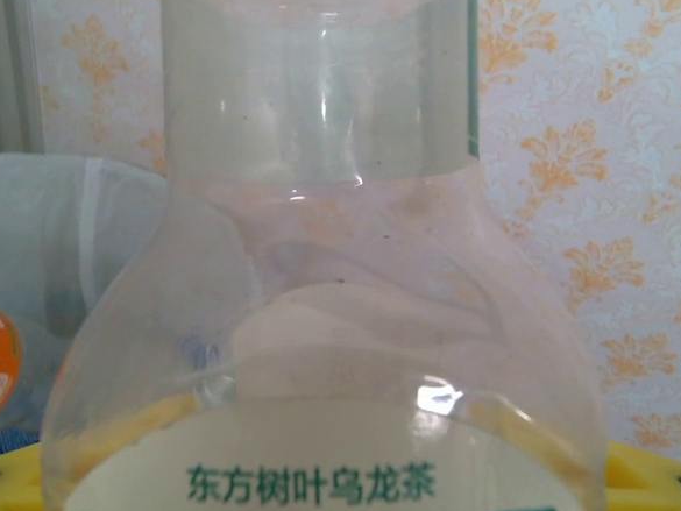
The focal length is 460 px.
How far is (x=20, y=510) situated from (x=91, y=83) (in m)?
0.397

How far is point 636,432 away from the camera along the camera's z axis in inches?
16.63

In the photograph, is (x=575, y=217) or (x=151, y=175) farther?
(x=151, y=175)

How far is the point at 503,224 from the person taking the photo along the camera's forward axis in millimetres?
347

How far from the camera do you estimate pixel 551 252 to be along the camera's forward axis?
0.350m

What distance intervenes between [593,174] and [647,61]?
73mm

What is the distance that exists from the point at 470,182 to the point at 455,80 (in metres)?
0.073

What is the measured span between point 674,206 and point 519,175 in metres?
0.101

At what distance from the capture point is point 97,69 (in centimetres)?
36.7

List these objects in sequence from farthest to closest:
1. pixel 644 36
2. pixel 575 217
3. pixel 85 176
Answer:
pixel 85 176 → pixel 575 217 → pixel 644 36

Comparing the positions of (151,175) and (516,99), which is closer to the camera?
(516,99)

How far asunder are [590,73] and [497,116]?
58 millimetres

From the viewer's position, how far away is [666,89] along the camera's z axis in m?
0.275

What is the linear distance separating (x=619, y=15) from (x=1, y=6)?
423 mm

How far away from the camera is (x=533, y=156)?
0.316 meters

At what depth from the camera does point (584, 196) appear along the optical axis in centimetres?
32.1

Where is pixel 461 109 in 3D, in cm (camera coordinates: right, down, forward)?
(8.4, -10.1, 31.8)

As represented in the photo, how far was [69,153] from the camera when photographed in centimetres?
42.1

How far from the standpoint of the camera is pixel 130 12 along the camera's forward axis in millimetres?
334

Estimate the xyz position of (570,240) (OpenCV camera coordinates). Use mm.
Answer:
(170, -11, 341)

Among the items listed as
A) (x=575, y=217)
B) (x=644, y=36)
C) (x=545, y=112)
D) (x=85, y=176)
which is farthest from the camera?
(x=85, y=176)

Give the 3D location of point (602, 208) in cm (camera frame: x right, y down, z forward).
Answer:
(18.3, -3.3, 32.3)
